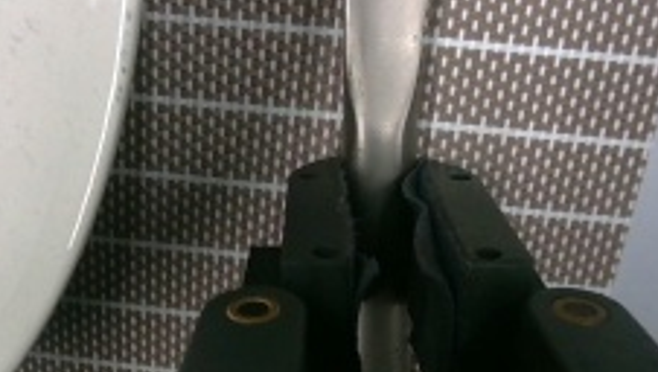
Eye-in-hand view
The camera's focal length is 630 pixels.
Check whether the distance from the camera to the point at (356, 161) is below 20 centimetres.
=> Yep.
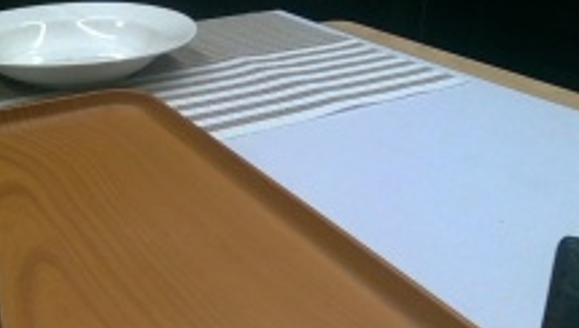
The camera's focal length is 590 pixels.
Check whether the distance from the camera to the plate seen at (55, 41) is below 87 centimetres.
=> Yep.
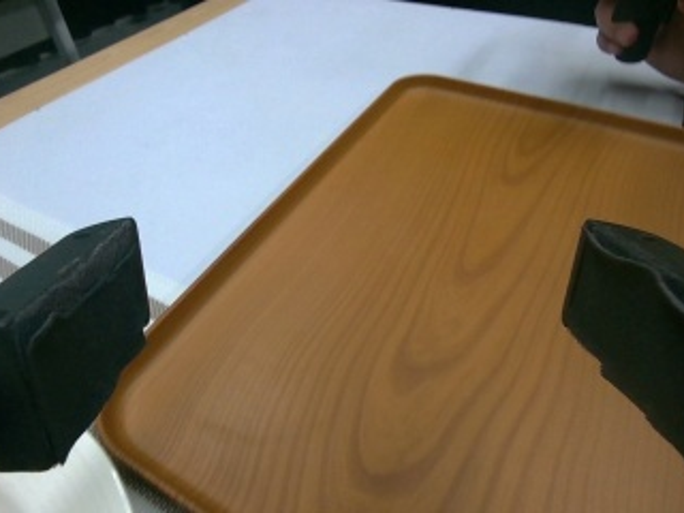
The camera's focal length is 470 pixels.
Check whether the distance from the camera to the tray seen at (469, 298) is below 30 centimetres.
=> Yep.
